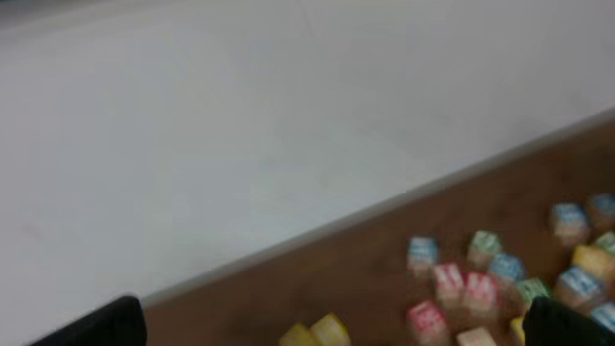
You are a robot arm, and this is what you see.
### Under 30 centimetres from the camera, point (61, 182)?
no

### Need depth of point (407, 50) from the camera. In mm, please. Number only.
486

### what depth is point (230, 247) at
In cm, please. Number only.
56.5

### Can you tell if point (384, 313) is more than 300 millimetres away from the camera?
yes

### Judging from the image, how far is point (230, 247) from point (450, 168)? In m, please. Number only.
0.363

